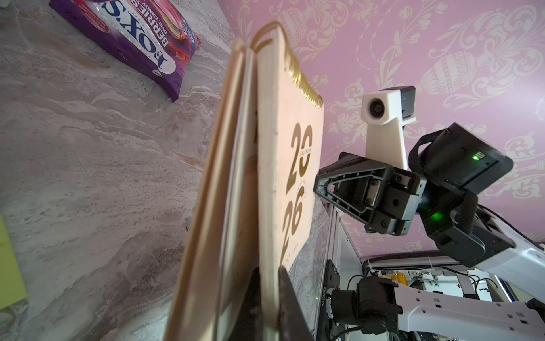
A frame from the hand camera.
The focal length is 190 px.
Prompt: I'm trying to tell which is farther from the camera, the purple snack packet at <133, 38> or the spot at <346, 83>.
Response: the spot at <346, 83>

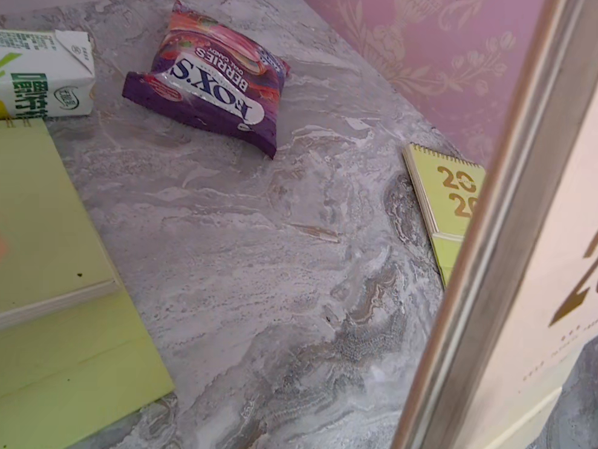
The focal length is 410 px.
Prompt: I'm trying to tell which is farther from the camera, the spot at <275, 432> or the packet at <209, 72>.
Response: the packet at <209, 72>

